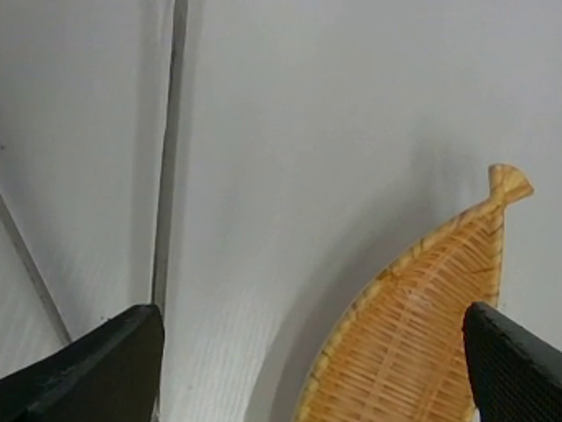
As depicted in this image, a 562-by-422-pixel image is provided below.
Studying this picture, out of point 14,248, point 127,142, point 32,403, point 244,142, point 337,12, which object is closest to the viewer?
point 32,403

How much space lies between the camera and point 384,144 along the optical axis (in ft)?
1.242

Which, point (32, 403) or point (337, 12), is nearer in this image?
point (32, 403)

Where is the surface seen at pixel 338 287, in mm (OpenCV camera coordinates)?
(33, 43, 362)

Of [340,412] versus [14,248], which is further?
[340,412]

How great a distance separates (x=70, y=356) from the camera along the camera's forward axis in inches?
4.39

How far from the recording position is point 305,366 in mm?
352

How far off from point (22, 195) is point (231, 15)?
0.140 m

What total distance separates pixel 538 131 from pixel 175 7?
25.0cm

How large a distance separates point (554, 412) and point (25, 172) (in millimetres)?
265

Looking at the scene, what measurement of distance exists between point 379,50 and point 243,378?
7.98 inches

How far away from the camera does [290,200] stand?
13.88 inches

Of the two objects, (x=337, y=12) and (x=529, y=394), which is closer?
(x=529, y=394)

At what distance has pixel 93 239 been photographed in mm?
310

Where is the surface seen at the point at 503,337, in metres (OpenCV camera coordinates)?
(0.042, 0.024, 0.119)

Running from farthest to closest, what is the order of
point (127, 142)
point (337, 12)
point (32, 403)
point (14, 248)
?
point (337, 12), point (127, 142), point (14, 248), point (32, 403)

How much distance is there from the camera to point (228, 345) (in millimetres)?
335

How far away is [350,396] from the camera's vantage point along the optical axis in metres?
0.352

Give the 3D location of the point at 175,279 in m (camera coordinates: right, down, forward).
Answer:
(-0.053, 0.035, 0.325)

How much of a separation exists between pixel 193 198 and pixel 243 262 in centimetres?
4.3

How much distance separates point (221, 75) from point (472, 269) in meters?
0.175

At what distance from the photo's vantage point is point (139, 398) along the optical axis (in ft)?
0.440

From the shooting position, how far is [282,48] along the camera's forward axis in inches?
13.95
